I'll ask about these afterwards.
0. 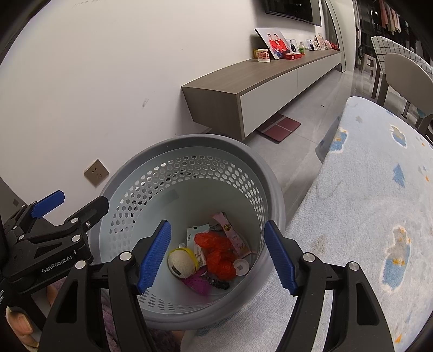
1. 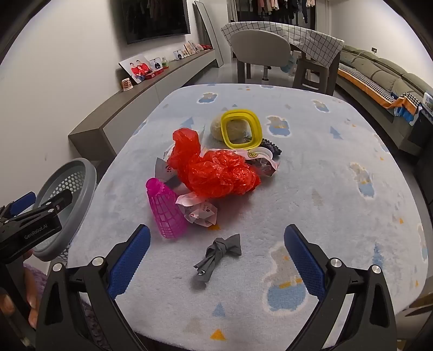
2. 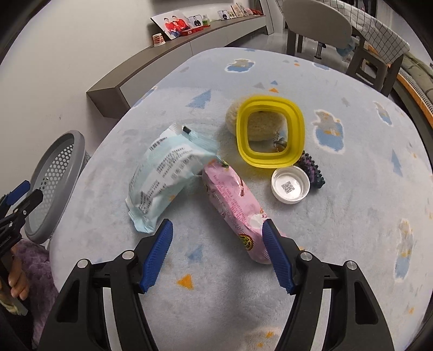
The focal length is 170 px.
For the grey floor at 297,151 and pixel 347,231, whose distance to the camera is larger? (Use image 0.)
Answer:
the grey floor at 297,151
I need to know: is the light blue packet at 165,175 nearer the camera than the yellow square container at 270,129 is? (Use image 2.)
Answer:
yes
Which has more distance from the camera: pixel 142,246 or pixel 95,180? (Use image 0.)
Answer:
pixel 95,180
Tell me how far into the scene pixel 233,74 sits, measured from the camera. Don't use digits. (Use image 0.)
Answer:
sixty-two centimetres
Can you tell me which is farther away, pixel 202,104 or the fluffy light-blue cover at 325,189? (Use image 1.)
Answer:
pixel 202,104
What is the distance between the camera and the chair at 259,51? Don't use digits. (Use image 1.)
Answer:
sixty-nine centimetres
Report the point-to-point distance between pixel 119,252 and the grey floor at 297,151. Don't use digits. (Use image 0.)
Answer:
eighty-seven centimetres
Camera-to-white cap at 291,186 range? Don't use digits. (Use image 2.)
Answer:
sixteen centimetres
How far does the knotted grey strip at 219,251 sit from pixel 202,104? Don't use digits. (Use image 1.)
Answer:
forty centimetres
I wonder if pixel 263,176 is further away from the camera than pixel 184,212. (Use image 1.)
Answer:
yes
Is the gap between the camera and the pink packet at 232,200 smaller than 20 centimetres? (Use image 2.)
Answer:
yes
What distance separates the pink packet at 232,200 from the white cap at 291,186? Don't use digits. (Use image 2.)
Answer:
seven centimetres
